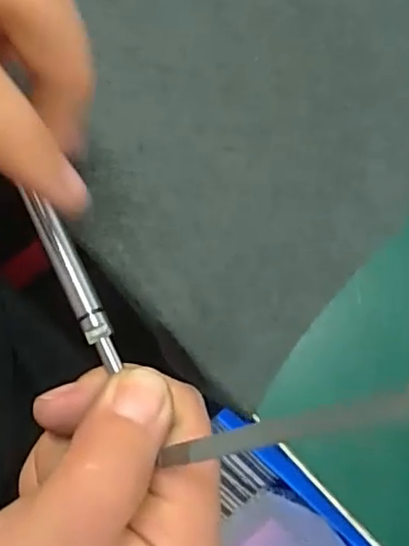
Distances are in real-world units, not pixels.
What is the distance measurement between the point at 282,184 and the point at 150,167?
0.05 m

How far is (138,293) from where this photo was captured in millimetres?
195

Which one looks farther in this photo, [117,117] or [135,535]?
[117,117]

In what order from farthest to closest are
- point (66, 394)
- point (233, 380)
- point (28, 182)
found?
point (233, 380), point (66, 394), point (28, 182)

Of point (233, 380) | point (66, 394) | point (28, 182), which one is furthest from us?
point (233, 380)

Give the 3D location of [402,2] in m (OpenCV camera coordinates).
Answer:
(0.076, -0.104, 0.214)

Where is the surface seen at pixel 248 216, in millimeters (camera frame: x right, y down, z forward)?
(15, -21, 202)

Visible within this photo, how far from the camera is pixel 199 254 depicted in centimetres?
19.9

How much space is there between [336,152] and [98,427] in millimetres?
125

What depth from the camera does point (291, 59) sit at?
0.21 meters

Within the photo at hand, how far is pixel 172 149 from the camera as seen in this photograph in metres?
0.20

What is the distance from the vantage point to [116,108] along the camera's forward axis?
201mm

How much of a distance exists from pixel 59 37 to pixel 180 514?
11.8cm

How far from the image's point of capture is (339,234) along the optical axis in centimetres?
20.3

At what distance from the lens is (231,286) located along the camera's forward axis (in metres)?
0.20

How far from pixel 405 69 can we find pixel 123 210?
0.384 feet

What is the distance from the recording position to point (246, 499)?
770 mm

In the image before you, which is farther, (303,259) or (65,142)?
(303,259)

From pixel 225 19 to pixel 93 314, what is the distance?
12.4 cm

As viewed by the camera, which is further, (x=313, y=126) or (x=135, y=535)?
(x=313, y=126)

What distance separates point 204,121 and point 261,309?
0.07m

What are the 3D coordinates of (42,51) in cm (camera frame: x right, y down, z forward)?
(-3.7, -5.1, 12.4)

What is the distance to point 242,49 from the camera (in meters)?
0.21
